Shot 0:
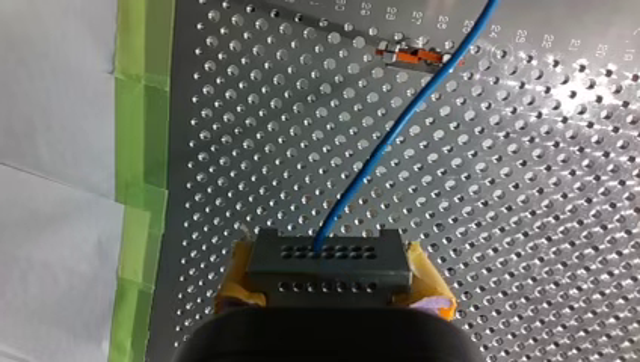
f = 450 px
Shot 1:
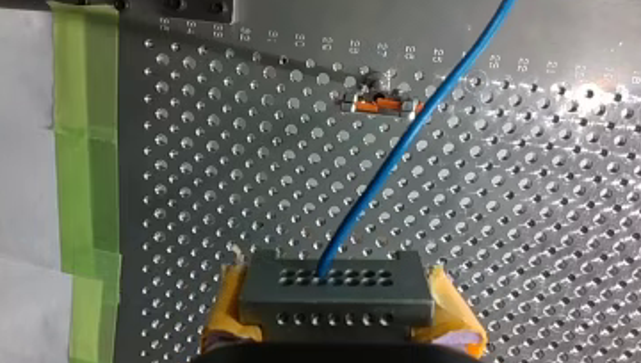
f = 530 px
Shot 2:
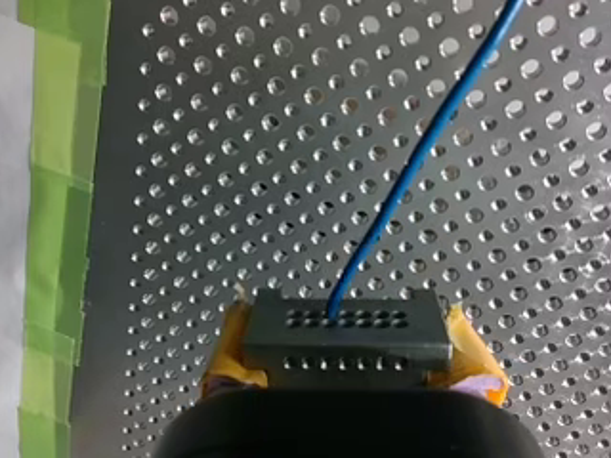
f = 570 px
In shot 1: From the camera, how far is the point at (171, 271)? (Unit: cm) Around 44.6 centimeters
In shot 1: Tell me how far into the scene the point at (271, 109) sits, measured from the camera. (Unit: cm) Around 40.8 centimeters
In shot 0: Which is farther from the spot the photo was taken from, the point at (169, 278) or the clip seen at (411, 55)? The point at (169, 278)
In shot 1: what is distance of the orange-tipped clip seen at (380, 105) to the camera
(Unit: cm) Around 24.2 centimeters
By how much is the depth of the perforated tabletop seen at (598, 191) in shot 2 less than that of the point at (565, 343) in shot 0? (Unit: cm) 13.1 centimeters
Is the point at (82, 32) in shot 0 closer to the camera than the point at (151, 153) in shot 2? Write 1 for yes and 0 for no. 0
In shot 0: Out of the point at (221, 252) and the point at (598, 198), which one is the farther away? The point at (221, 252)
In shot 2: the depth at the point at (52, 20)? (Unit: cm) Around 31.5 centimeters
